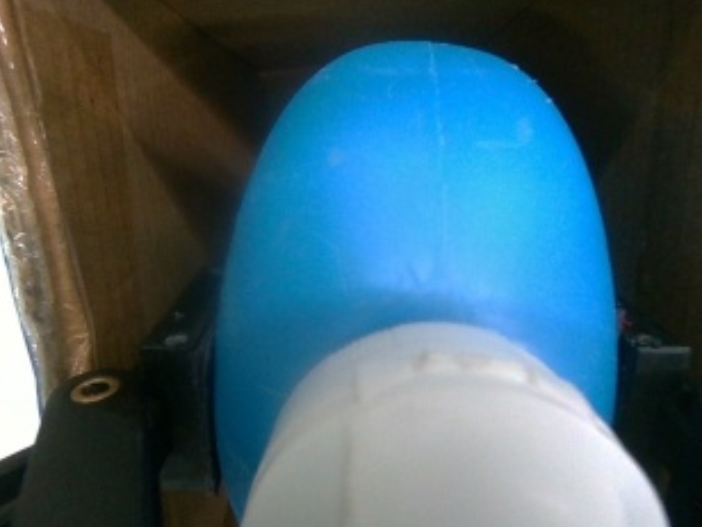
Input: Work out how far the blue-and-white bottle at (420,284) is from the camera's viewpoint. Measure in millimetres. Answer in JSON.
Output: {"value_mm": 64}
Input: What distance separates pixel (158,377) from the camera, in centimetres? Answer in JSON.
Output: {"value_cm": 7.1}
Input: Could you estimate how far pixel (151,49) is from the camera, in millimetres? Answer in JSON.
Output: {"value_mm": 85}
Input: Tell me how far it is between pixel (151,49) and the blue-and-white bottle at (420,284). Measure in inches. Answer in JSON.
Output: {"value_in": 2.5}
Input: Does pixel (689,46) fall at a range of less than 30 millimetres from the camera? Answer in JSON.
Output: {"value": false}
